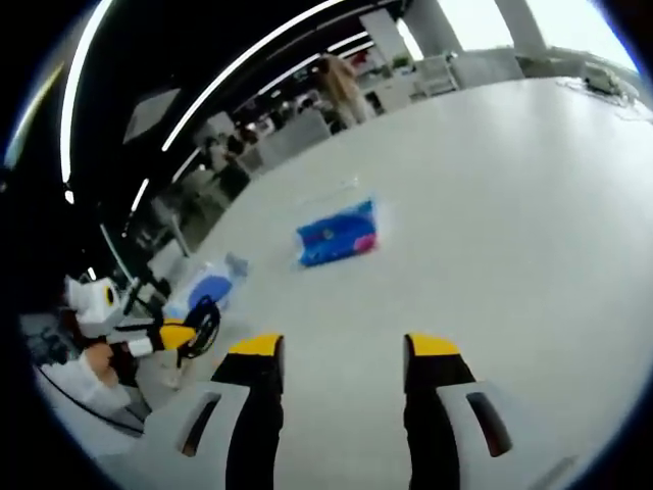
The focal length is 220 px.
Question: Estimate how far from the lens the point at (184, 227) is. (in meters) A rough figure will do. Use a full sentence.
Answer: In this image, the depth of the point at (184, 227) is roughly 3.9 m.

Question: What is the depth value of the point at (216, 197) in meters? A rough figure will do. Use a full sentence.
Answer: The distance between the lens and the point at (216, 197) is 4.0 m.

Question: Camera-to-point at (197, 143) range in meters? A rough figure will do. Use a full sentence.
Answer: The point at (197, 143) sits 3.5 m from the camera.

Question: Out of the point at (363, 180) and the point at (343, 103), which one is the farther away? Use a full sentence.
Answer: Between the point at (363, 180) and the point at (343, 103), the one lying at greater depth is the point at (343, 103).

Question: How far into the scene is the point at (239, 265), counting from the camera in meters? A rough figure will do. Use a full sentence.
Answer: Relative to the camera, the point at (239, 265) sits at a depth of 0.4 m.

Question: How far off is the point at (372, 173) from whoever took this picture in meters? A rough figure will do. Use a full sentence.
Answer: The distance from the camera to the point at (372, 173) is 0.5 m.

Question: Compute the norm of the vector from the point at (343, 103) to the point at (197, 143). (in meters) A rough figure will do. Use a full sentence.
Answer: As the crow flies, the point at (343, 103) to the point at (197, 143) is 3.2 m.

